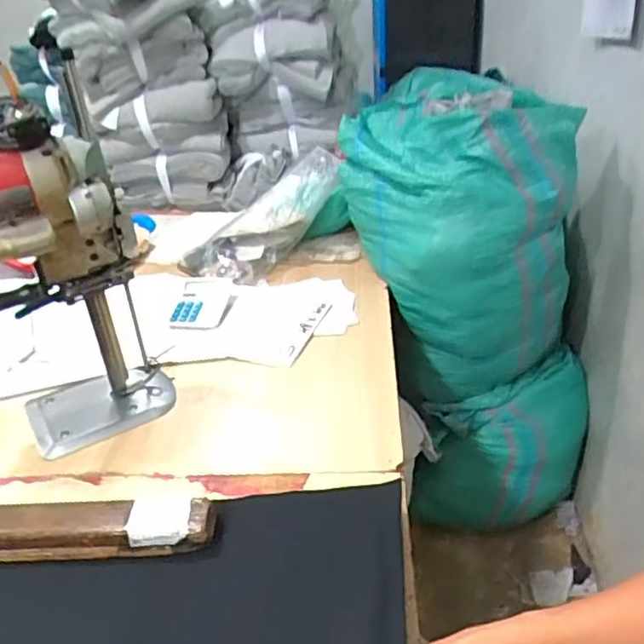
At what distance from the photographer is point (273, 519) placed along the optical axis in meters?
0.877

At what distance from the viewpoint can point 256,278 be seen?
5.205 feet

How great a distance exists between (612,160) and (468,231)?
0.478 meters

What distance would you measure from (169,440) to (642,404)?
0.996 m

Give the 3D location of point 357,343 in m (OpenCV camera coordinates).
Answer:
(0.075, 0.046, 1.354)

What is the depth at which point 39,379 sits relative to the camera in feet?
4.344

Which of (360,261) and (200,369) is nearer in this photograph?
(200,369)

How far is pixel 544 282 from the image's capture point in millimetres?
1499

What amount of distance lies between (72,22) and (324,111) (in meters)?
0.824

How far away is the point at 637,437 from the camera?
1473 millimetres

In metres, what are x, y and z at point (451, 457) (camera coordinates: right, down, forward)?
(0.351, 0.365, 1.730)

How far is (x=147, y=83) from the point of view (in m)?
2.051

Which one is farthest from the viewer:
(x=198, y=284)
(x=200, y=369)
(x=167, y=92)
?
(x=167, y=92)

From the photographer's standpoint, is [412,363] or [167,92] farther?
[167,92]

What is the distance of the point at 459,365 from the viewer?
1597 mm

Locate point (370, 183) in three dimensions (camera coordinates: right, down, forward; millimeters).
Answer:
(110, -316, 1459)

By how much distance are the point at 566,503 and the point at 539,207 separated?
3.104 ft

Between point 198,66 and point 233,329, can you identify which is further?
point 198,66

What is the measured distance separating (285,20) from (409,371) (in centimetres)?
104.0

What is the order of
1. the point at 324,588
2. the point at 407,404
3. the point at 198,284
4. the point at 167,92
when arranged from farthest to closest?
the point at 167,92 > the point at 407,404 > the point at 198,284 > the point at 324,588

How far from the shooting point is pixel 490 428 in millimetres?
1726

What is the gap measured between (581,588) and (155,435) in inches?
49.93

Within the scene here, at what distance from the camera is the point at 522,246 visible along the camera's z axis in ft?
4.539
